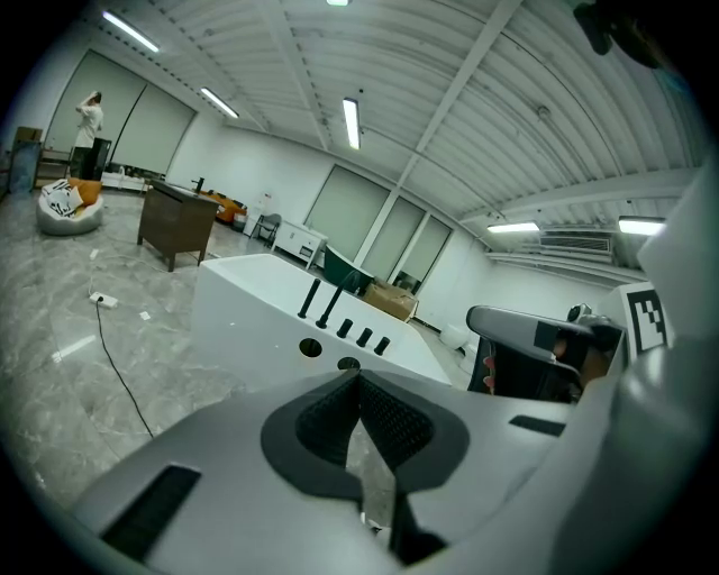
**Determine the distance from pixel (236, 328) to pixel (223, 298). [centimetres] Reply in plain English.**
Straight-line distance, pixel (236, 328) to pixel (223, 298): 17.1 cm.

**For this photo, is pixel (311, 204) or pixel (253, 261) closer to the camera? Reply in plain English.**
Between pixel (311, 204) and pixel (253, 261), the lens is nearest to pixel (253, 261).

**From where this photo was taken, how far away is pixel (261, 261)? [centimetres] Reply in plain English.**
Seen from the camera, pixel (261, 261) lies at a depth of 119.7 cm.

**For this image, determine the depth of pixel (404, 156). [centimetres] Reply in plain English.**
Measured from the camera, pixel (404, 156) is 279.4 cm away.

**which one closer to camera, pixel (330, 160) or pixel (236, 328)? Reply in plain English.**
Comparing how far pixel (330, 160) and pixel (236, 328) are from the camera, the nearer is pixel (236, 328).

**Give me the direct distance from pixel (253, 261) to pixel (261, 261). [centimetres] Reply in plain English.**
The actual distance between pixel (253, 261) and pixel (261, 261) is close to 9.2 cm.

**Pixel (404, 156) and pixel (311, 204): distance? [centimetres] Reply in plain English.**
The 3D distance between pixel (404, 156) and pixel (311, 204) comes to 250.6 cm.

